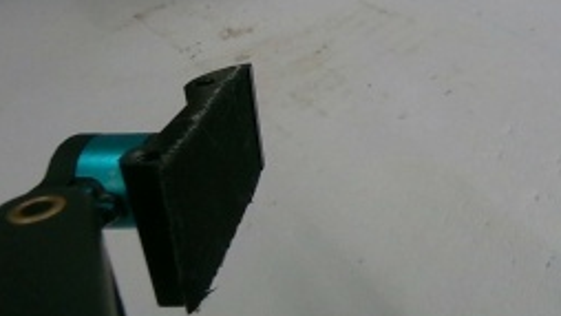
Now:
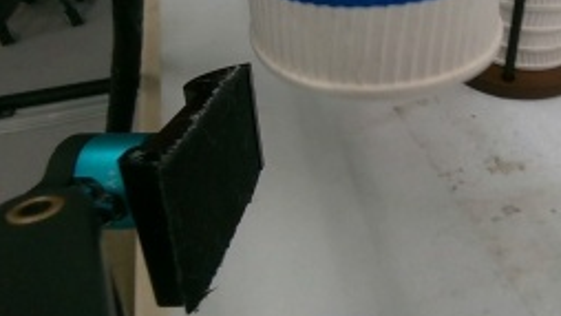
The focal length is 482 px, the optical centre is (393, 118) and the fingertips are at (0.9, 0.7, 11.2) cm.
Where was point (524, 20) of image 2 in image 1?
out of view
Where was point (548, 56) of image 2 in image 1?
out of view
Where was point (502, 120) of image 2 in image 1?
[233, 4]
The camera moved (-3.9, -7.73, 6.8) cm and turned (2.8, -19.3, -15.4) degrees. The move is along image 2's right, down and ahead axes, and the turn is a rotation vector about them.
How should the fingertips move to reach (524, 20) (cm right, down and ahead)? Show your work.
Same point in image 1: out of view, so can't triangulate
Estimated depth: about 29.0 cm
Right of the camera = (x - centre x) * depth / focal length = (524 - 393) * 29.0 / 482 = 7.9 cm
Down from the camera = (y - centre y) * depth / focal length = (20 - 118) * 29.0 / 482 = -5.9 cm
Offset = (right, down, depth) - fingertips = (7.9, -5.9, 29.0) - (0.9, 0.7, 11.2) = (7.0, -6.6, 17.8) cm
Would the fingertips close on that exact spot? no
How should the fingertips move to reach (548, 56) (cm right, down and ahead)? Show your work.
Same point in image 1: out of view, so can't triangulate
Estimated depth: about 30.6 cm
Right of the camera = (x - centre x) * depth / focal length = (548 - 393) * 30.6 / 482 = 9.8 cm
Down from the camera = (y - centre y) * depth / focal length = (56 - 118) * 30.6 / 482 = -3.9 cm
Offset = (right, down, depth) - fingertips = (9.8, -3.9, 30.6) - (0.9, 0.7, 11.2) = (8.9, -4.6, 19.4) cm
Would the fingertips close on that exact spot? no
